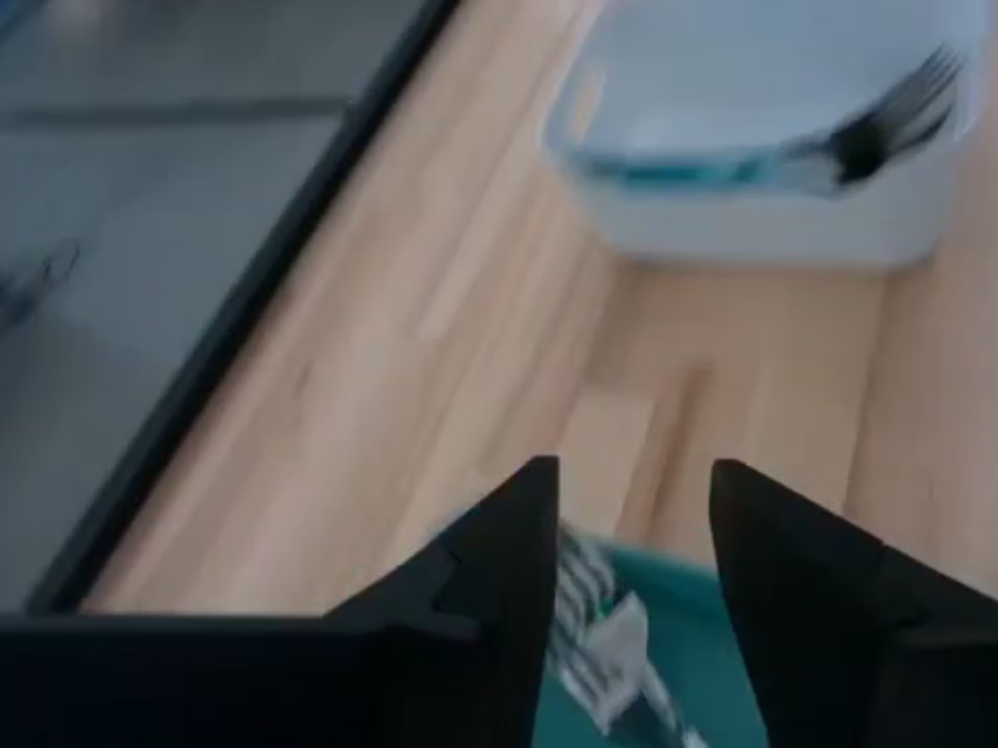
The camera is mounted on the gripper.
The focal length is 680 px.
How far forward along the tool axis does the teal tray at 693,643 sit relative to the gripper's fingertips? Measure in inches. Approx. 4.6 in
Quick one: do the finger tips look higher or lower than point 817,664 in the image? Higher
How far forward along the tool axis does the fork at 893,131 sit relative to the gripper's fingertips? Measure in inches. Approx. 9.6 in
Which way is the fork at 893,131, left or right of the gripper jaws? Right
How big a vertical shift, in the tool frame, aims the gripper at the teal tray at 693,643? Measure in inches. Down by 5.2 in
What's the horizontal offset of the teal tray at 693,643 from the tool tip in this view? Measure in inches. Right by 1.3 in
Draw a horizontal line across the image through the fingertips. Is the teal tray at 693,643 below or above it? Below
